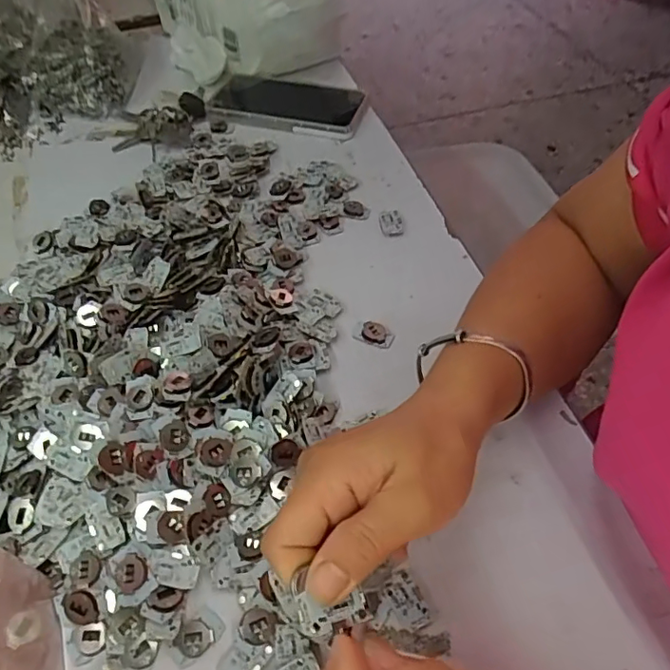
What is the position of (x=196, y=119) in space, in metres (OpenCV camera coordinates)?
(-0.152, -0.232, 0.597)

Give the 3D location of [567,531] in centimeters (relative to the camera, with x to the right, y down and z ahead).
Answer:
(13.7, 11.7, 32.0)

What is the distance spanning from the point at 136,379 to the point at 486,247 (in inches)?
23.88

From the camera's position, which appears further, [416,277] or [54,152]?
[54,152]

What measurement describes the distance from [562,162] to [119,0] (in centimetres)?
148.0

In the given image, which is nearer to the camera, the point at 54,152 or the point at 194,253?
the point at 194,253

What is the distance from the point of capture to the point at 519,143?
191.1 cm

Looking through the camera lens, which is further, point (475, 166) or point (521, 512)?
point (475, 166)

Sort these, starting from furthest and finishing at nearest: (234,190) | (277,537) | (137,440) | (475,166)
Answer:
(475,166) → (234,190) → (137,440) → (277,537)

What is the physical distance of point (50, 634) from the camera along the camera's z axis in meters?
0.27

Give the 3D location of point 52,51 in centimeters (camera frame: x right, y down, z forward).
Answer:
(-31.2, -31.0, 60.2)

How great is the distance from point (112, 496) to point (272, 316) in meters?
0.17

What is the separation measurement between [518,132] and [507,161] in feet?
4.12

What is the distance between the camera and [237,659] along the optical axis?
0.27m

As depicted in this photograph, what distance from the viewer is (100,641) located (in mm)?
267

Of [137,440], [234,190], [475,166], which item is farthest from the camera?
[475,166]

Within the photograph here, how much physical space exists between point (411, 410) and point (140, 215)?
330mm

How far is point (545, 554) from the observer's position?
31.1 centimetres

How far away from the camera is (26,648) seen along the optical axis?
262mm

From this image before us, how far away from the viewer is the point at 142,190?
0.50 metres

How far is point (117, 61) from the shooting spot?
2.079 feet

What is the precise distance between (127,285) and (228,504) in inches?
7.54

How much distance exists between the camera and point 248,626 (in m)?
0.27
